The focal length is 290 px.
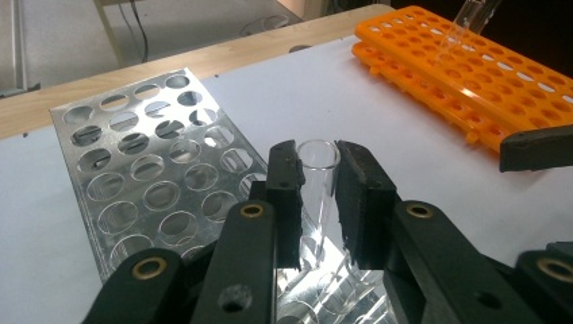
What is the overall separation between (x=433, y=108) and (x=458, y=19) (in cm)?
8.9

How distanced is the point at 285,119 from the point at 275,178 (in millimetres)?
235

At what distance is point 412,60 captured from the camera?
0.318m

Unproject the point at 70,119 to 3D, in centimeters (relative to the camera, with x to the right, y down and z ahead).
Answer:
(-14.6, -2.9, 19.7)

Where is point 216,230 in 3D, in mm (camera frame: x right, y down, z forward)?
(-35, 35, 150)

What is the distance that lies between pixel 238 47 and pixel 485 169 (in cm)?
35.7

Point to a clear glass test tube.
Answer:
(318, 161)

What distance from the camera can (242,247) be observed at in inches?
2.41

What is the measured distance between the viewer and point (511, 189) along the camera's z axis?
0.272 metres

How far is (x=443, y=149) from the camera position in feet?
0.983

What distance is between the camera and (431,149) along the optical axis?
29.9 cm

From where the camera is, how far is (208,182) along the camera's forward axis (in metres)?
0.168

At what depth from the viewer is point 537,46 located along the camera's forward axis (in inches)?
34.37

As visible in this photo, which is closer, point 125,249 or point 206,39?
point 125,249

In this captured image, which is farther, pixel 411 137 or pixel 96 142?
pixel 411 137

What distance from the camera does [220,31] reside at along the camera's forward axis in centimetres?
183.0

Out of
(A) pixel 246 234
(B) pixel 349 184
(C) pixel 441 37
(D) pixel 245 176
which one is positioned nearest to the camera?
(A) pixel 246 234

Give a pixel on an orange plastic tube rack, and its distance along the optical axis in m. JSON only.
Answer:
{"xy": [475, 74], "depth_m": 0.304}

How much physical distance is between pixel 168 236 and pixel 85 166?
0.243 ft

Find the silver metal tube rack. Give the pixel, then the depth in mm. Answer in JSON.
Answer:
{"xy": [137, 168], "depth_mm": 172}
